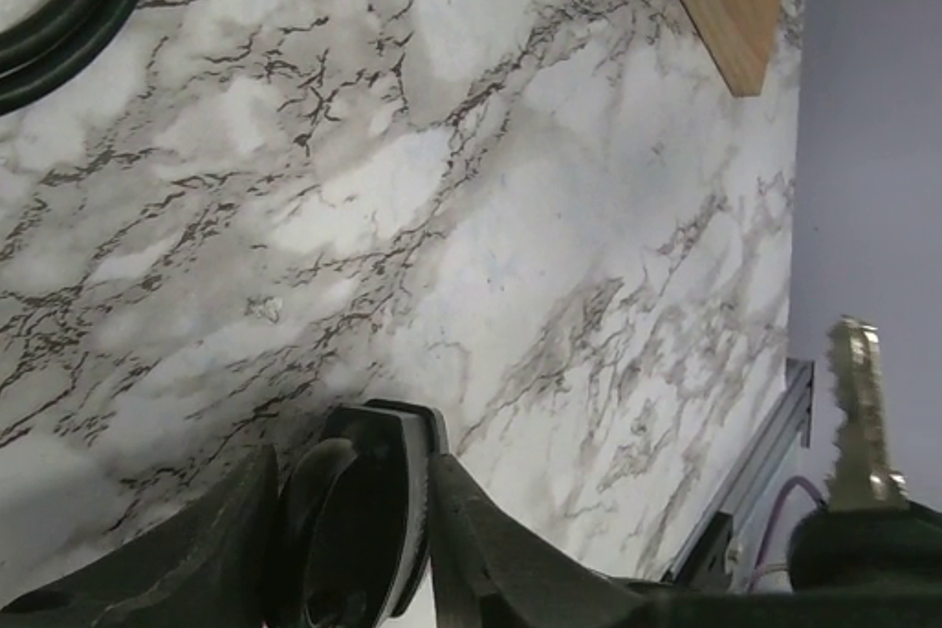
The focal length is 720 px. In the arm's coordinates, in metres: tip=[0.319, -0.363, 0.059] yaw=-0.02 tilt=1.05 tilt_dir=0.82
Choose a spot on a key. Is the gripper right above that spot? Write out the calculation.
Key: at (862, 482)
Going straight down, the gripper lands at: (313, 460)
Gap right in the picture: about 0.030 m
Gap up in the picture: about 0.009 m, ignoring height (the point only appears below the landing spot because of the viewpoint)
Picture right, in the arm's axes = (cos(yaw), sin(yaw)) = (cos(-0.02), sin(-0.02)) = (1.000, -0.020)
Picture up, in the arm's axes = (-sin(yaw), cos(yaw)) = (0.020, 1.000)
Move = gap right * picture right + gap up * picture up = 0.030 * (1.000, -0.020) + 0.009 * (0.020, 1.000) = (0.030, 0.008) m
New position = tip + move = (0.319, -0.363) + (0.030, 0.008) = (0.349, -0.355) m
Distance to move = sqrt(0.030^2 + 0.008^2) = 0.031 m
Lined up (within 0.02 m)? 0.031 >= 0.02, so no
